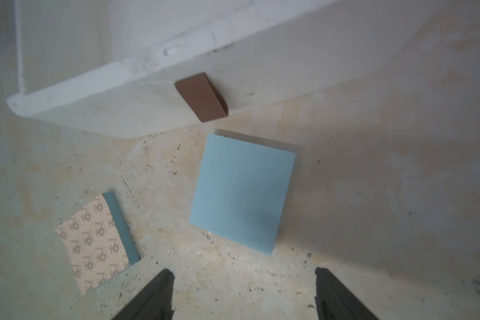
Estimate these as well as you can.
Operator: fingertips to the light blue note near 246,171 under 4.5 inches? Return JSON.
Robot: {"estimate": true}
